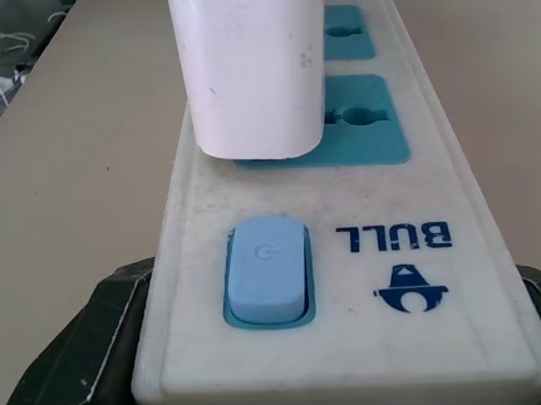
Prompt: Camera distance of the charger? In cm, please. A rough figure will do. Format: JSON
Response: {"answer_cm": 7}

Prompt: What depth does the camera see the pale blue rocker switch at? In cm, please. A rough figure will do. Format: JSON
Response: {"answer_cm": 7}

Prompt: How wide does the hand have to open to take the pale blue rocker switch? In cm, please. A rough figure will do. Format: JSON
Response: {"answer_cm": 1}

